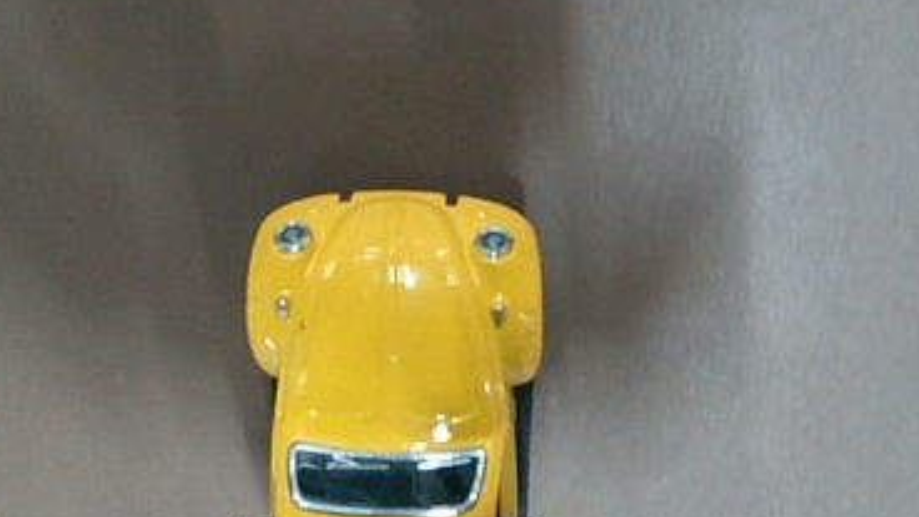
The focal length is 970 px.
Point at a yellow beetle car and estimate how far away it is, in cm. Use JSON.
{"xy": [393, 300], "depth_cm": 14.1}
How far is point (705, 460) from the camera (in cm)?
16.8
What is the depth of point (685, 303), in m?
0.160
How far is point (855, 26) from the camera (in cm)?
14.3
